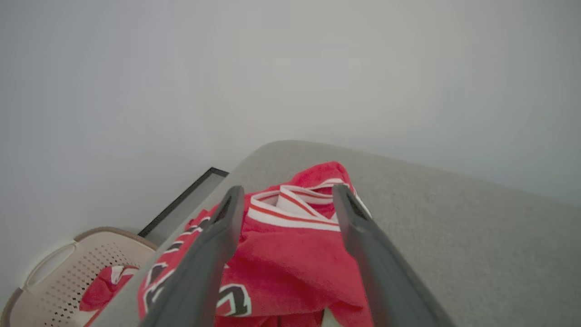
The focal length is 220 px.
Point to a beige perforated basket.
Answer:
(59, 268)

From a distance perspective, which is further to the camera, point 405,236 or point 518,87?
point 518,87

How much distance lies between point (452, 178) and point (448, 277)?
6.53 inches

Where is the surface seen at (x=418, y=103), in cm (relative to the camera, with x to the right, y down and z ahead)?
(22.9, -9.6, 39.6)

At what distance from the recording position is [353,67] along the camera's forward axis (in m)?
0.403

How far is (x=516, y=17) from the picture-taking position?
281 millimetres

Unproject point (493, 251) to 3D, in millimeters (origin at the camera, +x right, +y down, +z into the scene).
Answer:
(212, 99, 224)

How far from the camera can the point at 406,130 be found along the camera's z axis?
0.434 meters

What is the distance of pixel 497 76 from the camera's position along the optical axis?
33.0 cm

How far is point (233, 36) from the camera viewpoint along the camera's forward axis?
0.456 meters

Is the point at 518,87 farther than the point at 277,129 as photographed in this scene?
No

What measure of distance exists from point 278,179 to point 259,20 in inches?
11.91

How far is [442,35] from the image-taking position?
32.6cm

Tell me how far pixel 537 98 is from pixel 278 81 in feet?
1.438

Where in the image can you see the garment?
(290, 264)

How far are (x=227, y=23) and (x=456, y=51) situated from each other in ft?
1.352

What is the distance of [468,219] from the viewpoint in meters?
0.260

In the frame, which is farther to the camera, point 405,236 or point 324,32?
point 324,32

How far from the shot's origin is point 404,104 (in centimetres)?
40.7
